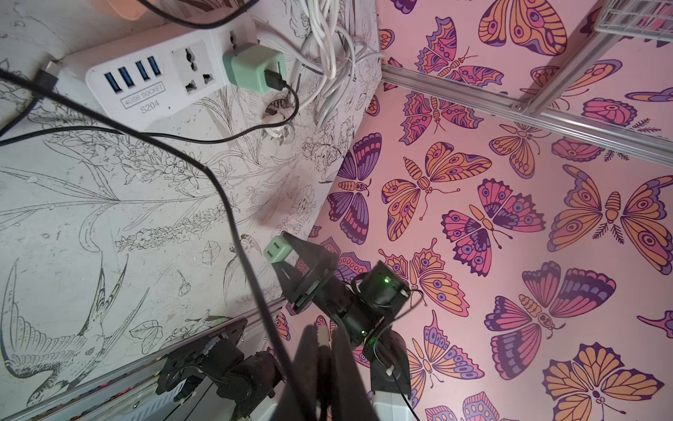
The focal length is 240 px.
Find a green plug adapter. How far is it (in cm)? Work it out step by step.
Location: (277, 249)
Edge pixels: (267, 260), (287, 240)
Span in pixels = √((287 - 267)² + (260 - 240)²) = 28 px
Real span ≈ 4.9 cm
Depth = focal length × real span / span in pixels = 240 × 4.9 / 28 = 42.0 cm
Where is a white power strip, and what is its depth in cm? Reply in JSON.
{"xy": [152, 77], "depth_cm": 18.5}
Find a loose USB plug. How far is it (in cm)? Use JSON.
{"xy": [47, 73], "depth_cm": 15.6}
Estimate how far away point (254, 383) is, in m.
0.398
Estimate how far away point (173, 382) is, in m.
0.391
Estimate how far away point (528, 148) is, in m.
0.619
